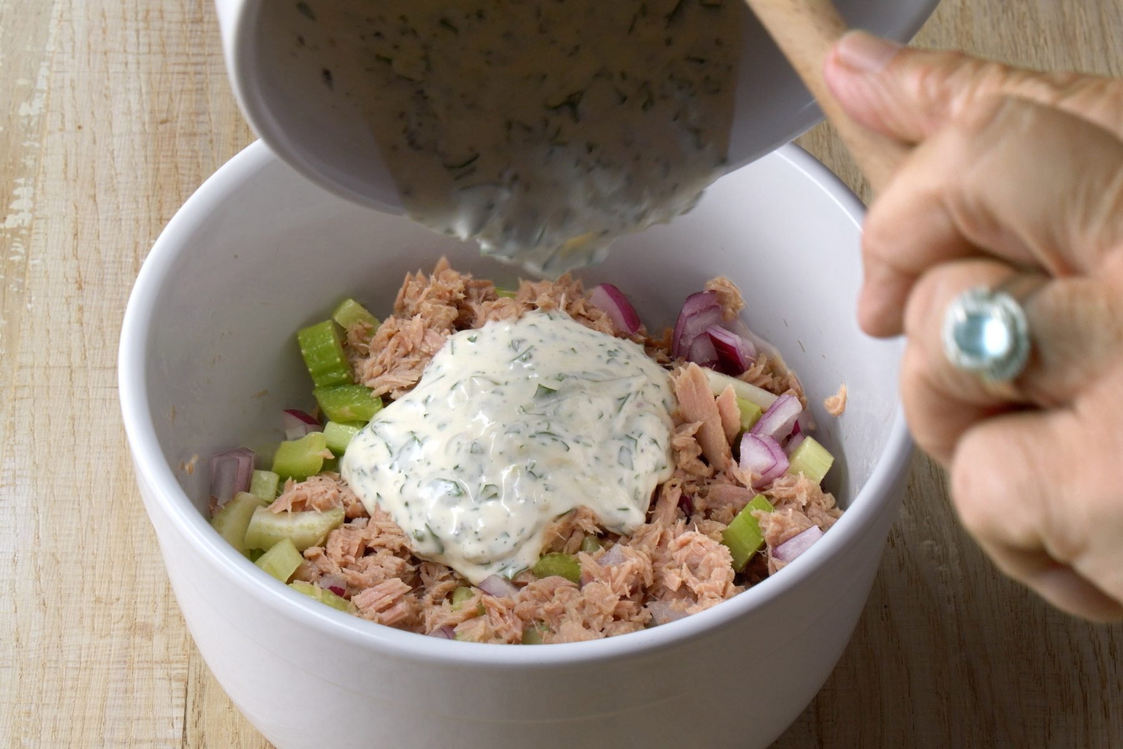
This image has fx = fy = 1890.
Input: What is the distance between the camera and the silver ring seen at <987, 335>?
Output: approx. 0.337 m
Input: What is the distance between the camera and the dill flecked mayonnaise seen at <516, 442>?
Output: approx. 0.534 m
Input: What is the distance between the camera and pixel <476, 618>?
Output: approx. 0.514 m
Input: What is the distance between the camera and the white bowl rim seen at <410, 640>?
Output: approx. 0.446 m
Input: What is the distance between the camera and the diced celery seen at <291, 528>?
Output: approx. 0.538 m
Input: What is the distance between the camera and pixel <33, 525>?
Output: approx. 0.578 m
